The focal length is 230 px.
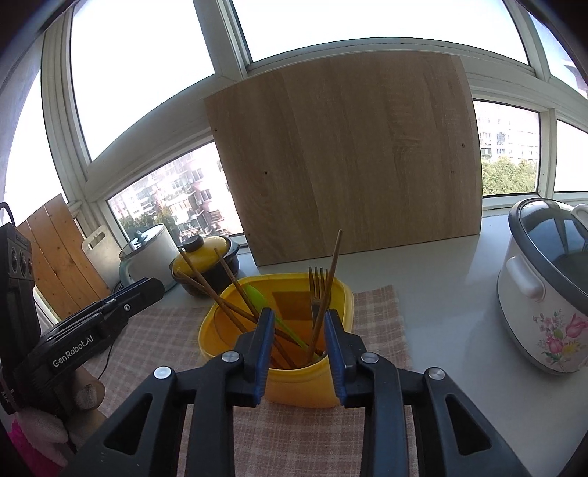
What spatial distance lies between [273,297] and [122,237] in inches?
31.89

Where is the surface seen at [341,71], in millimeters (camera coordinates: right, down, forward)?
(83, -336, 307)

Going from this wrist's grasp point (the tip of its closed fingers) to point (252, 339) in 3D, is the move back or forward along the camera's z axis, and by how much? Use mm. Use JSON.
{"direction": "back", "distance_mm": 39}

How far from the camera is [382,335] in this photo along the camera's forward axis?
0.298 metres

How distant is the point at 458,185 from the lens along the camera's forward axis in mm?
366

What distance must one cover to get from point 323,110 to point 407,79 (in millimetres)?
180

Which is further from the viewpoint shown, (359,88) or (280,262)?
(280,262)

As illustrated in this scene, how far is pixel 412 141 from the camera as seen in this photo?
1.144 feet

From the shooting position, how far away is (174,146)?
1.503ft

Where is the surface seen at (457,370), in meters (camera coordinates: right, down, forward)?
(0.212, 0.151, 0.212)

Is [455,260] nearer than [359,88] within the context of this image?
No

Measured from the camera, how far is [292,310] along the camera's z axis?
10.56 inches

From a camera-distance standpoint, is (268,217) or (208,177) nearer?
(268,217)

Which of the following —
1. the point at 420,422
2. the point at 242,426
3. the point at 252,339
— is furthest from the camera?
the point at 242,426

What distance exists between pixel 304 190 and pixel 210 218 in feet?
1.175

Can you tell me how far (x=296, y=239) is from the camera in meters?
0.490

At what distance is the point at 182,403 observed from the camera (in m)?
0.060

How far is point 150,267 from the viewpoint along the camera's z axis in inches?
20.00

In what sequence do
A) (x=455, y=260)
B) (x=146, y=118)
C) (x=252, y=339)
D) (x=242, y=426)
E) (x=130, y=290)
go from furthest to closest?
(x=146, y=118)
(x=455, y=260)
(x=242, y=426)
(x=130, y=290)
(x=252, y=339)

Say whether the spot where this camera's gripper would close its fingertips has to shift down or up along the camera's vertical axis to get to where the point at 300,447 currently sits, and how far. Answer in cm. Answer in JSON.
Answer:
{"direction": "down", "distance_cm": 19.1}

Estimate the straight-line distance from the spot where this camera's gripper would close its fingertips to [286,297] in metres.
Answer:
0.132

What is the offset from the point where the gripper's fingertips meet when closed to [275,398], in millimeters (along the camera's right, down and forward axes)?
(-25, 135, 101)

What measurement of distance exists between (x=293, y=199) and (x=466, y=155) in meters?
0.384

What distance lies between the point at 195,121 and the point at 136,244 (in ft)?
1.193

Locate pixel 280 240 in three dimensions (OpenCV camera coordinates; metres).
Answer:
(-0.033, -0.032, 0.497)

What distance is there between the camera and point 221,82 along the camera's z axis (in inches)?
14.23

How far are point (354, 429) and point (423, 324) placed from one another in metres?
0.183
